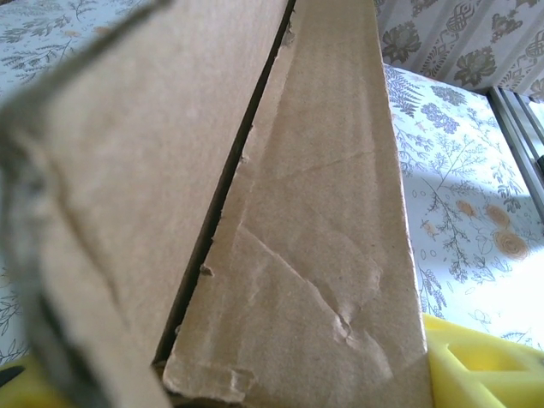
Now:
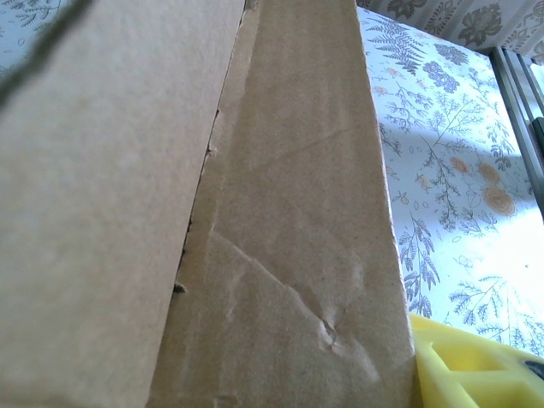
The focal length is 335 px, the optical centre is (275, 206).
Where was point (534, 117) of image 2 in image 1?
[539, 154]
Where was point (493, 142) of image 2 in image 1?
[500, 183]
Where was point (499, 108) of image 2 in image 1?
[501, 147]
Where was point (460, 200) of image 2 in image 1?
[470, 246]
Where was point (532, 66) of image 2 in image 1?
[530, 104]
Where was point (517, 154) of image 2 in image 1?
[526, 194]
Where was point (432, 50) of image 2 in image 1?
[428, 92]
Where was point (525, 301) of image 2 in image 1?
out of view
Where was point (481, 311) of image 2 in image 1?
hidden
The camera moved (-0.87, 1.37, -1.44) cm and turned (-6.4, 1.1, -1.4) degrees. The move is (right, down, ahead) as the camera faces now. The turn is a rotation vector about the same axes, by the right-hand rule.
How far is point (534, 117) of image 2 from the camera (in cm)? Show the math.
In image 1: (539, 154)
Lens distortion: small
With the camera's turn undone = (539, 154) rotated by (6.4, -1.1, 1.4) degrees = (536, 122)
Disparity in y = 122 - 117 = 5 px, too small to triangulate
Estimated depth ≈ 48.5 cm
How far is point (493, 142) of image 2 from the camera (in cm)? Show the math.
In image 1: (500, 183)
Lens distortion: small
With the camera's turn undone = (500, 183) rotated by (6.4, -1.1, 1.4) degrees = (495, 151)
Disparity in y = 151 - 142 = 9 px, too small to triangulate
Estimated depth ≈ 41.9 cm
